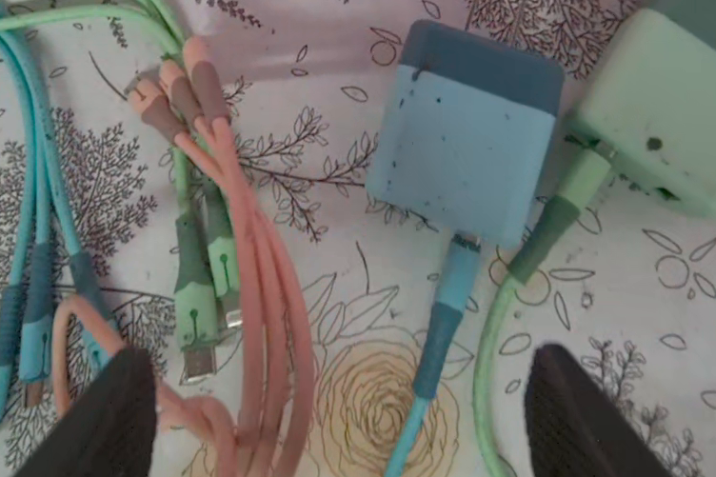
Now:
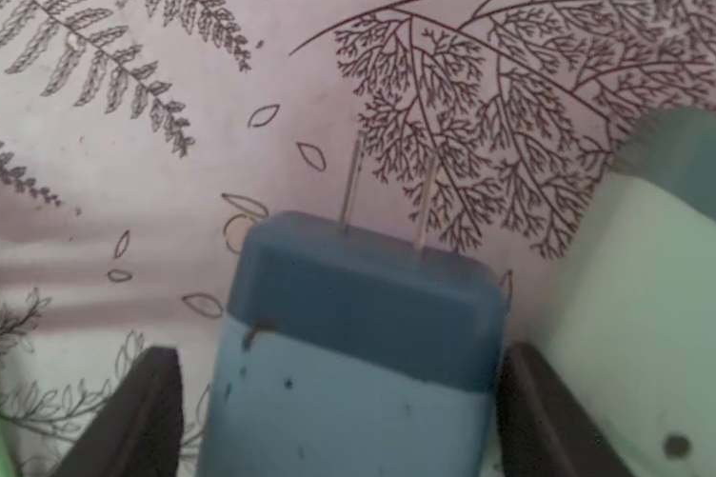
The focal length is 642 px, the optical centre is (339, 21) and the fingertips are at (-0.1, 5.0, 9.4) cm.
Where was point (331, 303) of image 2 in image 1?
[464, 60]
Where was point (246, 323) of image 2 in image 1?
[414, 66]
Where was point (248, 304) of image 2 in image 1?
[416, 56]
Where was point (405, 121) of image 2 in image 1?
out of view
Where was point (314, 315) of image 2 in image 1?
[455, 64]
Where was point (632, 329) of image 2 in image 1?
[634, 87]
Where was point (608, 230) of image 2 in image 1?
[623, 40]
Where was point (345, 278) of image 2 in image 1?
[474, 46]
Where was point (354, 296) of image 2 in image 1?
[477, 57]
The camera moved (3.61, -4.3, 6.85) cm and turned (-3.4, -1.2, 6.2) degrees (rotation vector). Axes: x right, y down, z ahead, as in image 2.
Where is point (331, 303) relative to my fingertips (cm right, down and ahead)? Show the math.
Match in image 1: (464, 60)
Lens distortion: small
With the camera's turn undone = (464, 60) rotated by (3.4, 1.2, -6.2) degrees = (479, 8)
Parallax in y = 8 - 303 = -295 px
Pixels from centre = 8 - 21 = -13 px
Depth = (focal length * move down - pixels from centre * move ahead) / parallax = (642 * (-4.3) - (-13) * 6.85) / (-295) = (-2760.6 - (-89.05)) / (-295) = -2671.55 / (-295) = 9.1 cm
Right of the camera ≈ -0.1 cm
Down from the camera ≈ 3.7 cm
Offset = (right, down, depth) - fingertips = (-0.1, 3.7, 9.1) - (-0.1, 5.0, 9.4) = (0.0, -1.3, -0.3) cm
Between the fingers? maybe
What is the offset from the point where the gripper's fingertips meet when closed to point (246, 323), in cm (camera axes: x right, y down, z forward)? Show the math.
Match in image 1: (414, 66)
Lens distortion: small
With the camera's turn undone = (414, 66) rotated by (3.4, 1.2, -6.2) degrees = (430, 19)
Parallax in y = 19 - 323 = -304 px
Pixels from centre = 19 - 21 = -2 px
Depth = (focal length * move down - pixels from centre * move ahead) / parallax = (642 * (-4.3) - (-2) * 6.85) / (-304) = (-2760.6 - (-13.7)) / (-304) = -2746.9 / (-304) = 9.0 cm
Right of the camera ≈ -1.3 cm
Down from the camera ≈ 4.0 cm
Offset = (right, down, depth) - fingertips = (-1.3, 4.0, 9.0) - (-0.1, 5.0, 9.4) = (-1.2, -1.0, -0.4) cm
Between the fingers? maybe
